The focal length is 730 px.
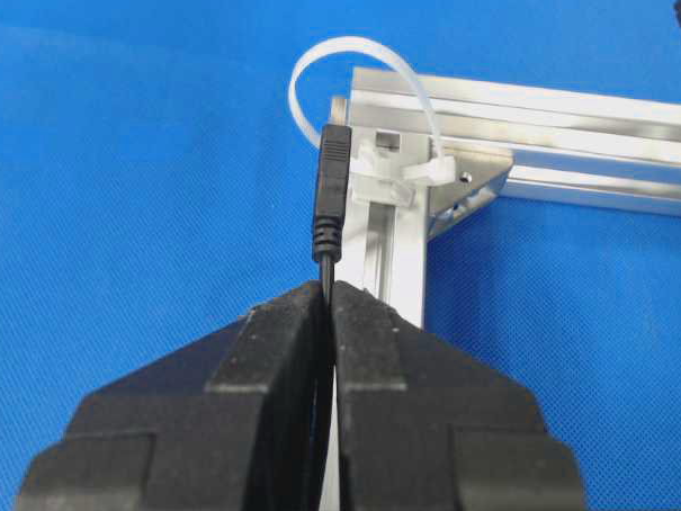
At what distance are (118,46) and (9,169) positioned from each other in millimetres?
67

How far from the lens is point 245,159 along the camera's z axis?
0.863 ft

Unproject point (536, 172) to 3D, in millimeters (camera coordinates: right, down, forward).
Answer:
(66, -28, 246)

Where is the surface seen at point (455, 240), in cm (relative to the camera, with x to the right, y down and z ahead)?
(3.9, -0.5, 24.8)

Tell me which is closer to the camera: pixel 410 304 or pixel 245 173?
pixel 410 304

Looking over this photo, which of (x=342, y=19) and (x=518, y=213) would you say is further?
(x=342, y=19)

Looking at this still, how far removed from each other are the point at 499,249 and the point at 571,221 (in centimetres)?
2.9

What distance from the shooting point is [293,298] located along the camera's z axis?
137 mm

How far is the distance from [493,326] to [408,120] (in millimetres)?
72

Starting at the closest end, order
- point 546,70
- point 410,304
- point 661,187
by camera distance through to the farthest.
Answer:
point 410,304 < point 661,187 < point 546,70

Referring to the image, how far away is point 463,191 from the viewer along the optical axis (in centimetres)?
23.4

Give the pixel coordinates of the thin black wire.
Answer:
[330, 199]

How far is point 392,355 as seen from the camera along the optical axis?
0.098 m

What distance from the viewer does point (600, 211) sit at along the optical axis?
0.844 ft

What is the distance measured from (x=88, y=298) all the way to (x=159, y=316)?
0.078 feet

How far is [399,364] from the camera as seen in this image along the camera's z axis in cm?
9.4

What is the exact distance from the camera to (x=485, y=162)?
9.39 inches

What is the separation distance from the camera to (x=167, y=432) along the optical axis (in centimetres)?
7.4
